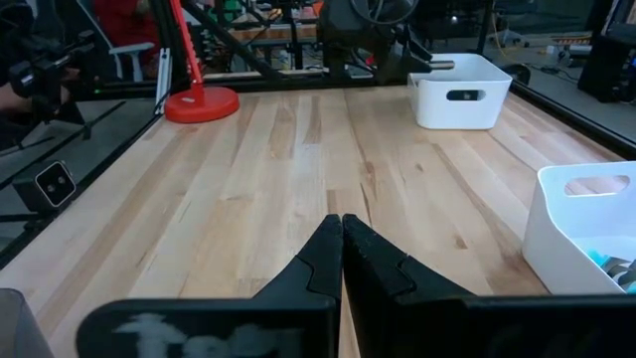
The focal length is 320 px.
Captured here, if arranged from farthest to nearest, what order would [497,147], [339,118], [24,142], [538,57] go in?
[538,57] → [24,142] → [339,118] → [497,147]

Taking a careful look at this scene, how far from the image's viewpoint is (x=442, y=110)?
0.513 meters

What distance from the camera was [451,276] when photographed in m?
0.278

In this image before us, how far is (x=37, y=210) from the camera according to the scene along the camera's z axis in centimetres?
36.3

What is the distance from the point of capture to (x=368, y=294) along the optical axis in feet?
0.241

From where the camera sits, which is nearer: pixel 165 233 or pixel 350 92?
pixel 165 233

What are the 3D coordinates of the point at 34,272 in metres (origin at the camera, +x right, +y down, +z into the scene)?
(-0.267, 0.089, 0.302)

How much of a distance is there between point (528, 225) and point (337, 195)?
7.65 inches

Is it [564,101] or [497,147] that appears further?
[564,101]

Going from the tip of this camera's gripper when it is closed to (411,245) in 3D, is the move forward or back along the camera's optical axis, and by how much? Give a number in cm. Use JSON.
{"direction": "forward", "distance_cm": 20.3}

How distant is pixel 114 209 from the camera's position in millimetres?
381

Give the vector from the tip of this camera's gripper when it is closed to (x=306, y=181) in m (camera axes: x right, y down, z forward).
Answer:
(-0.025, -0.014, 0.307)

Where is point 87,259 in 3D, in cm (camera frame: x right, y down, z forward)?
(-22.6, 7.9, 31.5)

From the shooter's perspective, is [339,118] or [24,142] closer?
[339,118]

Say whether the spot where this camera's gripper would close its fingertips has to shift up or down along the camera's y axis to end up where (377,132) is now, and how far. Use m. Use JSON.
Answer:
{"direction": "up", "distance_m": 0.093}

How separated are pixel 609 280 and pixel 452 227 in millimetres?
141

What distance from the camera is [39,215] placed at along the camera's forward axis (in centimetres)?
36.8

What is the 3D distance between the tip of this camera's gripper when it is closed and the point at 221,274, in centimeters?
21.8

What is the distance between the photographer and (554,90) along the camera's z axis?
2988 millimetres

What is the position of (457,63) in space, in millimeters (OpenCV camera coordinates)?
(279, -229, 640)

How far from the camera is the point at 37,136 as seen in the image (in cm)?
275.6

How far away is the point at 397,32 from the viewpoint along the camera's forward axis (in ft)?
1.682

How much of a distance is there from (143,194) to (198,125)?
21.4 cm

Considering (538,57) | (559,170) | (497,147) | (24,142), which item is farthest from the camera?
(538,57)

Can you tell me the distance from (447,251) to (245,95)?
0.558m

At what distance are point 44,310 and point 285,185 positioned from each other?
25.6 cm

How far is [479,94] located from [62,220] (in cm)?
58.9
